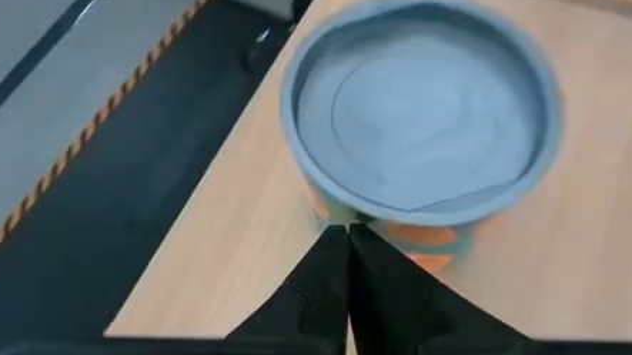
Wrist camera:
Q: Estimate how far from the lens the point at (159, 39) is. [m] Digits only.
A: 1.51
Q: What distance separates the point at (99, 292) from the camera (m)? Digits only.
A: 1.15
Q: Find the distance between the point at (614, 331) and the camera. [m] Digits only.
A: 0.14
Q: What distance is the point at (80, 44) from the camera at (m)? Digits only.
A: 1.52
Q: Of the point at (528, 318) and the point at (209, 79), which lies nearer to the camera?
A: point at (528, 318)
Q: How far into the scene is the point at (226, 213), counting from the camera (m)? Digits only.
A: 0.16
Q: Can you estimate how far the point at (99, 292) is from the point at (209, 79) (m)? Digits only.
A: 0.68
